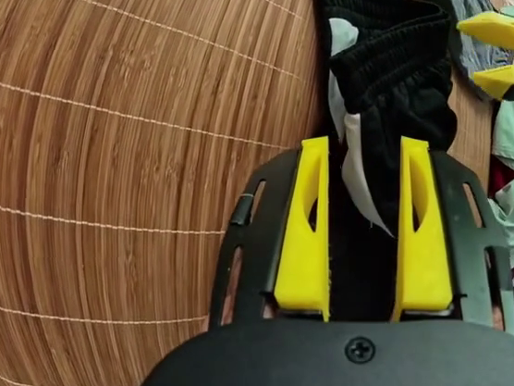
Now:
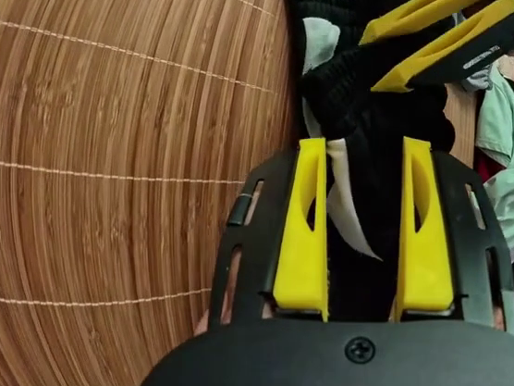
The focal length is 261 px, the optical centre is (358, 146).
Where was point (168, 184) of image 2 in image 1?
[217, 138]
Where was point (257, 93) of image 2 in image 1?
[290, 79]
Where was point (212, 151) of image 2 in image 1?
[253, 117]
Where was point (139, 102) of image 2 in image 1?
[201, 74]
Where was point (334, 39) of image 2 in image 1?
[353, 37]
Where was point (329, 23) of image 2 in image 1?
[350, 24]
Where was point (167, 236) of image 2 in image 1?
[211, 180]
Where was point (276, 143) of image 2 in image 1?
[303, 120]
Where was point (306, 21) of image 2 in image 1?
[331, 21]
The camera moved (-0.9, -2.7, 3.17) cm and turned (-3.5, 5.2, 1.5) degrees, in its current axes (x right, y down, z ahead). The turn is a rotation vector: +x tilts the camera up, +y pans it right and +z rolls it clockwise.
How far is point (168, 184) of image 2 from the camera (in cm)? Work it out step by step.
Match in image 1: (217, 138)
Lens distortion: too large to triangulate
Depth by eye: about 9.7 cm
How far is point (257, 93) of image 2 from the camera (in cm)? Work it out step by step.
Match in image 1: (290, 79)
Lens distortion: too large to triangulate
Depth by eye: about 13.3 cm
